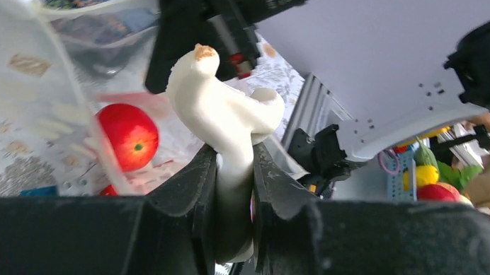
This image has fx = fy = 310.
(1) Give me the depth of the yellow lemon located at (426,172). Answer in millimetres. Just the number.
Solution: 741
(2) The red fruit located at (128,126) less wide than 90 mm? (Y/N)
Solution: Y
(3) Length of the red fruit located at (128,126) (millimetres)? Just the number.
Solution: 76
